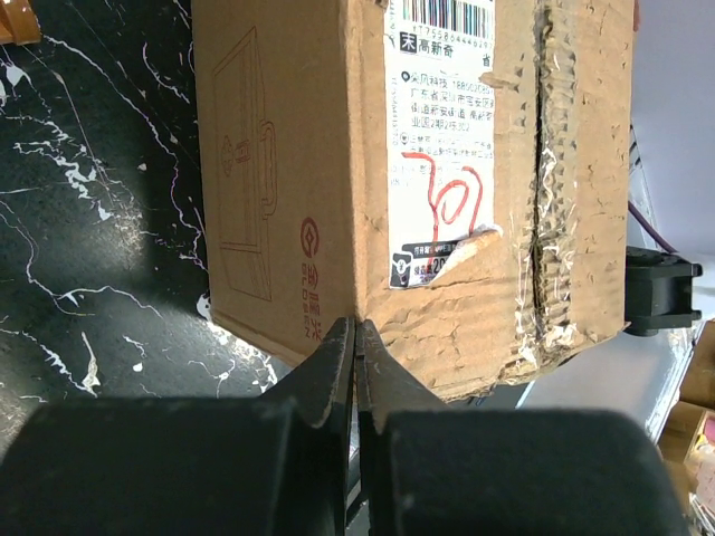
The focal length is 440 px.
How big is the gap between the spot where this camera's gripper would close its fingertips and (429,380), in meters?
0.039

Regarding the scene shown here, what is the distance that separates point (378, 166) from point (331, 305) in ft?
0.166

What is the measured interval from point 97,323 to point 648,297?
47.7 centimetres

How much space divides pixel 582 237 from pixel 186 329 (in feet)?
0.805

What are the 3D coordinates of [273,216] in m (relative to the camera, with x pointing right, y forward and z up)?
(-0.038, 0.192, 0.025)

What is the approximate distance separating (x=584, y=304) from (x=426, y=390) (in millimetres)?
167

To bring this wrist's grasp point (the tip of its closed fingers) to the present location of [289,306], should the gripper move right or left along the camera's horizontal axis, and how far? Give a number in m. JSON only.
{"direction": "left", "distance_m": 0.027}

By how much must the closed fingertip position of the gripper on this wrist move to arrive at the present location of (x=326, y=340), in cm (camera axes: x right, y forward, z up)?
(-0.7, -2.9, 0.1)

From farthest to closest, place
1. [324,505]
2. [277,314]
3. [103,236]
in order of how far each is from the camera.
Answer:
1. [103,236]
2. [277,314]
3. [324,505]

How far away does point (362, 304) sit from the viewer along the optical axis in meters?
0.145

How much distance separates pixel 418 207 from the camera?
155 mm

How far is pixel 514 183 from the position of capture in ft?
0.597

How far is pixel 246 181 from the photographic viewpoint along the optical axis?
0.216 metres

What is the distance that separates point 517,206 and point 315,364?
4.90 inches

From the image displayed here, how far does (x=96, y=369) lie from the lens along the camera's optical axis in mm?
260

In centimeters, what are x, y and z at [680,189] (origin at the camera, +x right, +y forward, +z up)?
(52.4, 70.1, 13.5)

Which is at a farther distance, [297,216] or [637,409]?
[637,409]

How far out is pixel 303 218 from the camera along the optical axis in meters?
0.168

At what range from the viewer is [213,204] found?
0.884ft

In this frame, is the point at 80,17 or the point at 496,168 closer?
the point at 496,168

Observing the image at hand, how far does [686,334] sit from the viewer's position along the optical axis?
89.8 centimetres

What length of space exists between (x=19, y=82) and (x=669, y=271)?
0.532m

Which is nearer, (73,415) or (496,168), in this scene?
(73,415)

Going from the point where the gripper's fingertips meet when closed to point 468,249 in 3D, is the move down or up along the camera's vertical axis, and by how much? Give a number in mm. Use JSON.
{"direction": "up", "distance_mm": 28}

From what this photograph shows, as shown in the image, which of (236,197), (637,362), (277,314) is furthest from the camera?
(637,362)

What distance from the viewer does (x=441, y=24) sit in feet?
0.500

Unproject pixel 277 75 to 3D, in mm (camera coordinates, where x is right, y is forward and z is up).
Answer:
(-33, 174, 79)
